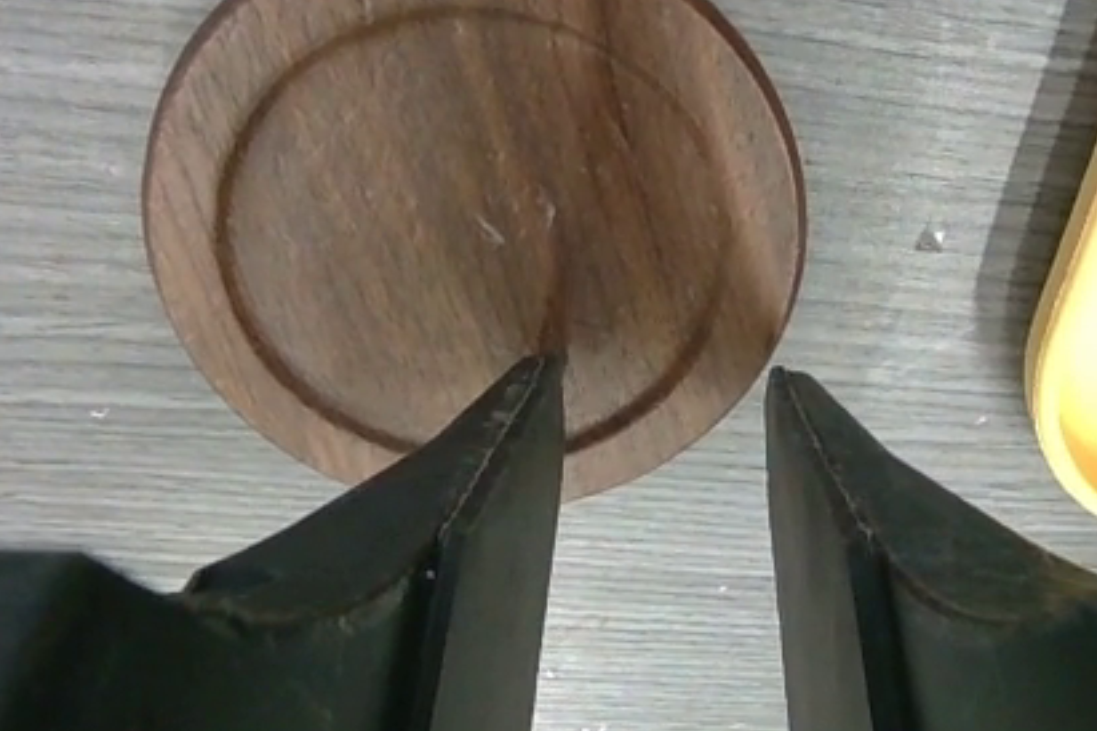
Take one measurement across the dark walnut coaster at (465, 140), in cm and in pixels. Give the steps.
True size ~ 8.8 cm
Opposite edges: (145, 175), (805, 222)
Apparent size = sqrt((805 - 145)**2 + (222 - 175)**2) = 662 px
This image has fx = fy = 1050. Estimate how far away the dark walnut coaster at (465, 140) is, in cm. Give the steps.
Distance = focal length * true size / apparent size = 1050 * 8.8 / 662 = 14.0 cm
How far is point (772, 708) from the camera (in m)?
0.20
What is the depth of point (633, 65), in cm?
13.4
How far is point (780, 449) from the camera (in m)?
0.13
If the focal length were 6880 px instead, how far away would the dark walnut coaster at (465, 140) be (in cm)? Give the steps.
Distance = focal length * true size / apparent size = 6880 * 8.8 / 662 = 91.5 cm
